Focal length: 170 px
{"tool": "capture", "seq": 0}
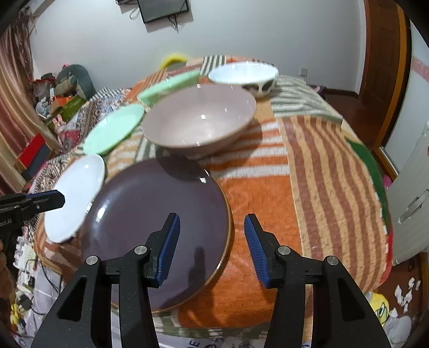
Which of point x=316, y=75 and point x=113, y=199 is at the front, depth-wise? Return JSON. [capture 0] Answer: {"value": "point x=113, y=199"}
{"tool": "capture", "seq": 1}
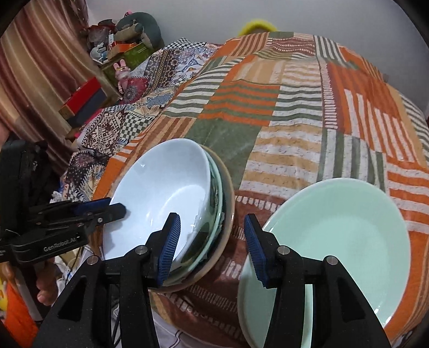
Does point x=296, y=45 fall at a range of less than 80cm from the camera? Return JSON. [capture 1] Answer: {"value": true}
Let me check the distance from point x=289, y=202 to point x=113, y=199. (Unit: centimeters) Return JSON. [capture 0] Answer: {"value_cm": 22.5}
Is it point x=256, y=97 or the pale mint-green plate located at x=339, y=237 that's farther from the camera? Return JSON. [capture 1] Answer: {"value": "point x=256, y=97"}
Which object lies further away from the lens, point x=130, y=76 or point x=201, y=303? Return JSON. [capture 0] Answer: {"value": "point x=130, y=76"}
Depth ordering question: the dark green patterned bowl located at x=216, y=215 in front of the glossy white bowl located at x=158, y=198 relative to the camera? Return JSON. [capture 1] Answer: {"value": true}
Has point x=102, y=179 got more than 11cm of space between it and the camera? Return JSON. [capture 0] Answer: {"value": true}
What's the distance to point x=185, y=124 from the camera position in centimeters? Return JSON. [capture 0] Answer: {"value_cm": 26.7}
